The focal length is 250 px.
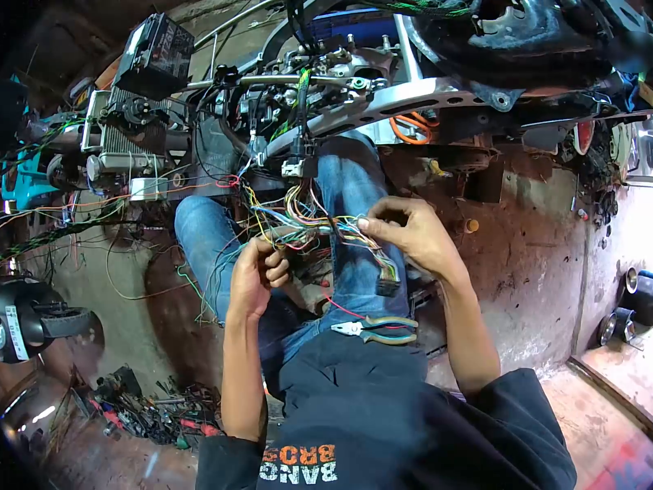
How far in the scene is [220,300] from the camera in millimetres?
425

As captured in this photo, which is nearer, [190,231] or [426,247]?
[426,247]

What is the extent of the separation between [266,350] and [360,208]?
32.8cm

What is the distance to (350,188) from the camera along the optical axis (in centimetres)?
38.3

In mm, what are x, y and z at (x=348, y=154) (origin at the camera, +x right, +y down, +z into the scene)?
(35, -152, 402)

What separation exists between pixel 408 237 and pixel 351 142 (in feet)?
0.646

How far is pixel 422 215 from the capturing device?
0.303 meters

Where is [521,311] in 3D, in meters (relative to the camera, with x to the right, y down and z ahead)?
(0.971, 0.336, 0.941)

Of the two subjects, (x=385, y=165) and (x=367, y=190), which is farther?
(x=385, y=165)

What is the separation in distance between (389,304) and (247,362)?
0.878ft

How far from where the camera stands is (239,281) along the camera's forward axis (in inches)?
13.09

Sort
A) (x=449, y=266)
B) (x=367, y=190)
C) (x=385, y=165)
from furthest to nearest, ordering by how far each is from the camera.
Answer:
(x=385, y=165) > (x=367, y=190) > (x=449, y=266)

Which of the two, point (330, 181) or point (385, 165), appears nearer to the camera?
point (330, 181)

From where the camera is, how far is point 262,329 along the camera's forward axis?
1.548 feet

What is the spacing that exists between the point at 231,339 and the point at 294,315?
19.2 cm

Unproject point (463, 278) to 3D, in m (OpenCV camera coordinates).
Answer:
(0.175, 0.043, 0.287)

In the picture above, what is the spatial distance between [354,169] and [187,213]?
298 millimetres

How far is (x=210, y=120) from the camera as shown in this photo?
23.15 inches

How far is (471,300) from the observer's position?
289mm

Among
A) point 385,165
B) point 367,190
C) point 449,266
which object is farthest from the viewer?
point 385,165

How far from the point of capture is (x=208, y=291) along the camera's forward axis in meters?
0.412

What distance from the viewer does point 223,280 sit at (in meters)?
0.420

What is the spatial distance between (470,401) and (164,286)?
1.119m
